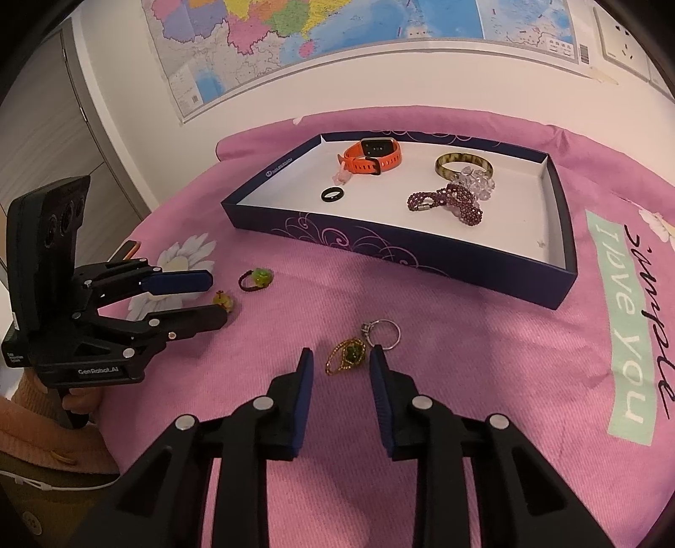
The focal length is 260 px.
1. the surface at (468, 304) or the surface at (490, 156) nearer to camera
The surface at (468, 304).
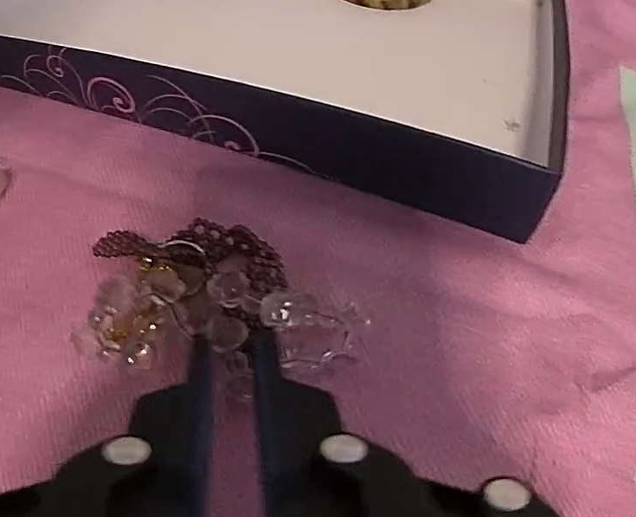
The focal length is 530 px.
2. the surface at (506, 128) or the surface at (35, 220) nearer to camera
The surface at (35, 220).
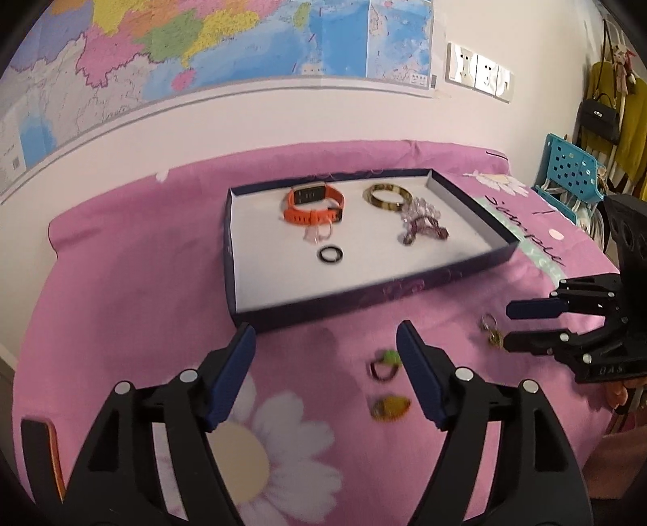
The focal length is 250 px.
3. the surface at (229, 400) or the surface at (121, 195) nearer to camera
The surface at (229, 400).
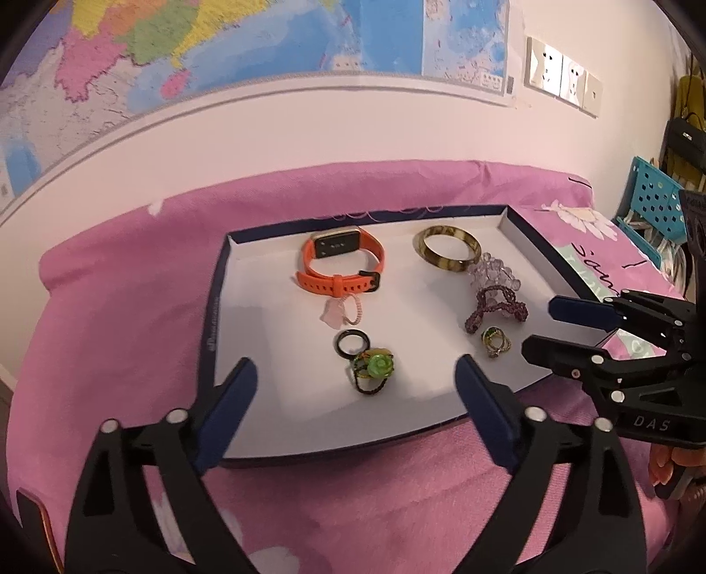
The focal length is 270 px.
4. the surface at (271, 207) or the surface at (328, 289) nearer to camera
The surface at (328, 289).
